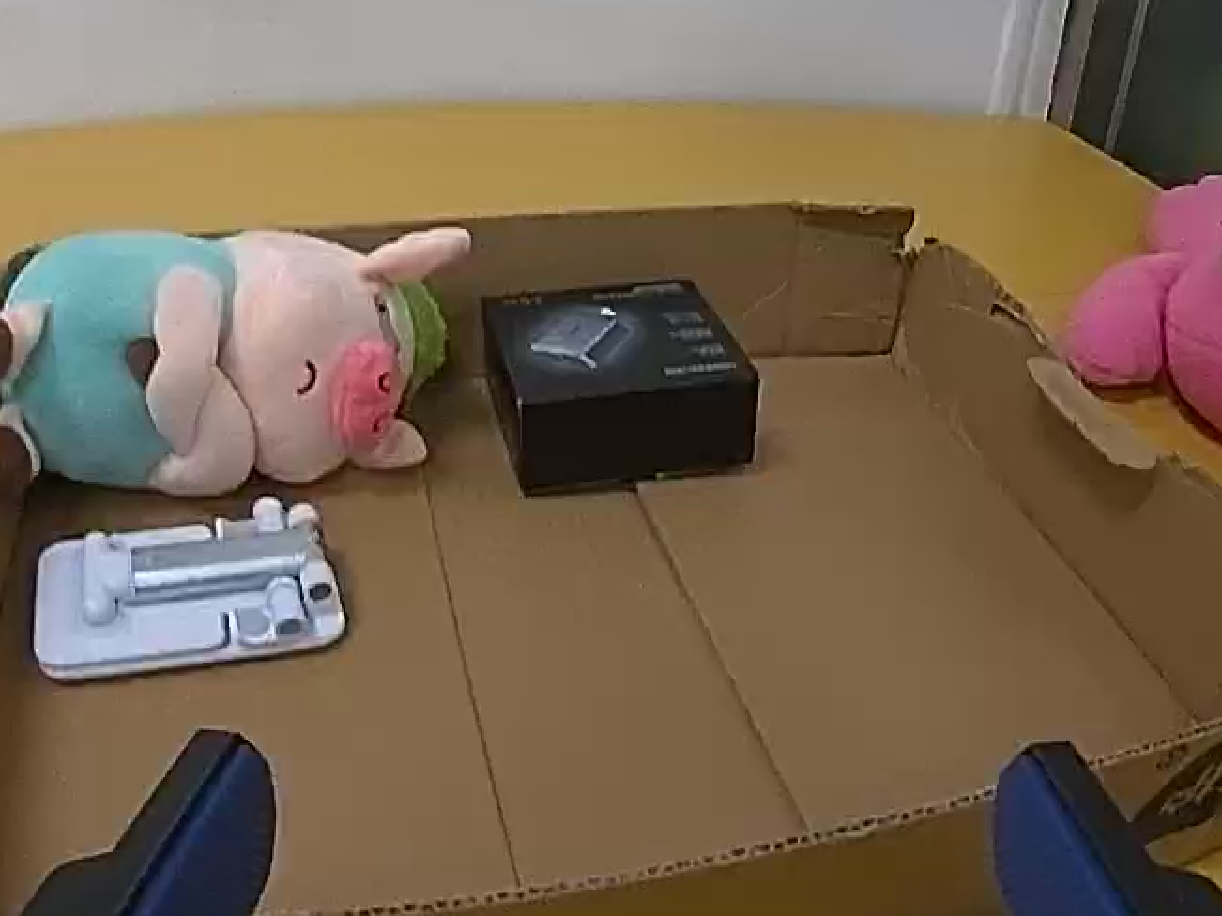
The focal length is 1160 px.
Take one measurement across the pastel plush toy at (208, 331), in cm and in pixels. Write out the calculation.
True size ≈ 9.4 cm
Edges: (207, 241), (211, 494)
Size in pixels = sqrt((211 - 207)^2 + (494 - 241)^2) = 253 px
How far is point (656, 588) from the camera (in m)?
0.42
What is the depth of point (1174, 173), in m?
1.03
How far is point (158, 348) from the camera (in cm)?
38.2
